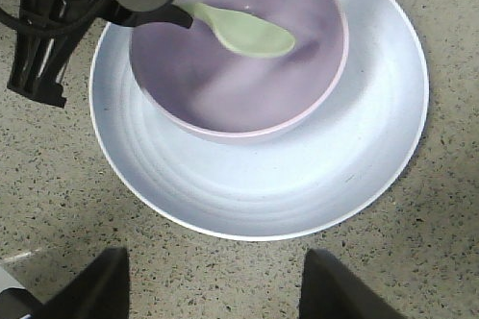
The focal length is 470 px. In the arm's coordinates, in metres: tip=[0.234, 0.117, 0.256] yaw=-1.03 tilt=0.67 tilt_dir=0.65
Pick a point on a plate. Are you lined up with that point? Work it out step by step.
Plate: pixel (288, 186)
Where the gripper would land, going straight down: (236, 297)
Gap right in the image ≈ 0.034 m
Gap up in the image ≈ 0.070 m
Image right, in the arm's axes = (cos(yaw), sin(yaw)) = (cos(-1.03), sin(-1.03)) = (0.515, -0.857)
Image up, in the arm's axes = (-sin(yaw), cos(yaw)) = (0.857, 0.515)
Move = gap right × image right + gap up × image up = 0.034 × (0.515, -0.857) + 0.070 × (0.857, 0.515) = (0.077, 0.007) m
New position = tip + move = (0.234, 0.117) + (0.077, 0.007) = (0.311, 0.124) m
Length of the move = √(0.077² + 0.007²) = 0.077 m
Lined up (within 0.02 m)? 0.077 ≥ 0.02, so no
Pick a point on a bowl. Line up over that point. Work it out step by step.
Bowl: pixel (228, 97)
Where the gripper would land, going straight down: (236, 297)
Gap right in the image ≈ -0.006 m
Gap up in the image ≈ 0.136 m
Image right, in the arm's axes = (cos(yaw), sin(yaw)) = (cos(-1.03), sin(-1.03)) = (0.515, -0.857)
Image up, in the arm's axes = (-sin(yaw), cos(yaw)) = (0.857, 0.515)
Move = gap right × image right + gap up × image up = -0.006 × (0.515, -0.857) + 0.136 × (0.857, 0.515) = (0.113, 0.075) m
New position = tip + move = (0.234, 0.117) + (0.113, 0.075) = (0.347, 0.192) m
Length of the move = √(0.113² + 0.075²) = 0.136 m
Lined up to begin with (within 0.02 m)? 0.136 ≥ 0.02, so no
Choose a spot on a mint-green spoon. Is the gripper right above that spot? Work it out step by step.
Mint-green spoon: pixel (242, 33)
Where the gripper would land, going straight down: (236, 297)
Gap right in the image ≈ 0.005 m
Gap up in the image ≈ 0.157 m
Image right, in the arm's axes = (cos(yaw), sin(yaw)) = (cos(-1.03), sin(-1.03)) = (0.515, -0.857)
Image up, in the arm's axes = (-sin(yaw), cos(yaw)) = (0.857, 0.515)
Move = gap right × image right + gap up × image up = 0.005 × (0.515, -0.857) + 0.157 × (0.857, 0.515) = (0.137, 0.077) m
New position = tip + move = (0.234, 0.117) + (0.137, 0.077) = (0.371, 0.194) m
Length of the move = √(0.137² + 0.077²) = 0.157 m
Lined up (within 0.02 m)? 0.157 ≥ 0.02, so no
